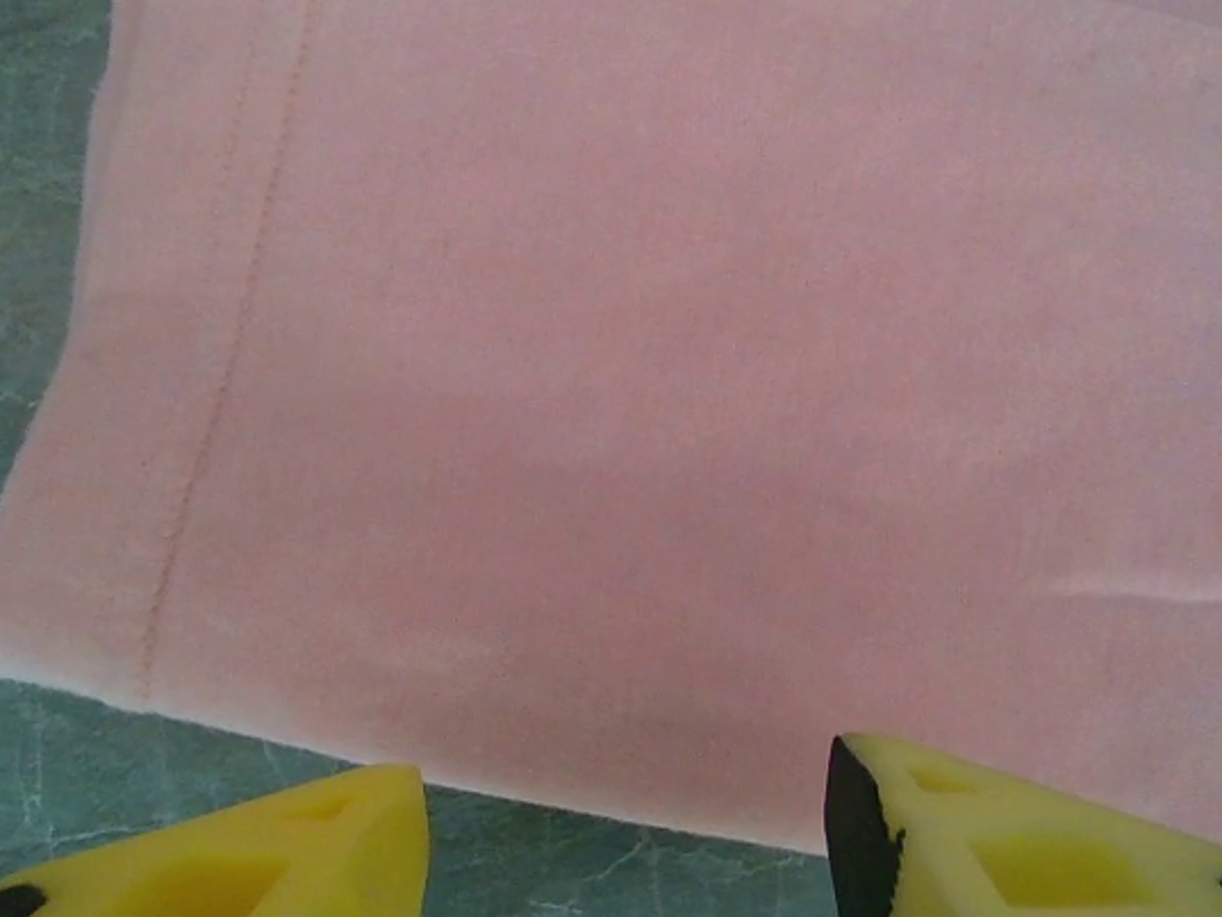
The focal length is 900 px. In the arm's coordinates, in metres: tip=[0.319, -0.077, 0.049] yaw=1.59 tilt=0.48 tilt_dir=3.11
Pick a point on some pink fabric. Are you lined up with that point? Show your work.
Pink fabric: at (656, 349)
Where the gripper would land: (620, 696)
Offset right in the image ≈ 0.006 m
Offset up in the image ≈ 0.051 m
Image right, in the arm's axes = (cos(yaw), sin(yaw)) = (cos(1.59), sin(1.59)) = (-0.019, 1.000)
Image up, in the arm's axes = (-sin(yaw), cos(yaw)) = (-1.000, -0.019)
Move = offset right × image right + offset up × image up = 0.006 × (-0.019, 1.000) + 0.051 × (-1.000, -0.019) = (-0.051, 0.005) m
Target = tip + move = (0.319, -0.077) + (-0.051, 0.005) = (0.268, -0.072) m
Distance to move = √((-0.051)² + 0.005²) = 0.051 m
Lined up (within 0.02 m)? 0.051 ≥ 0.02, so no
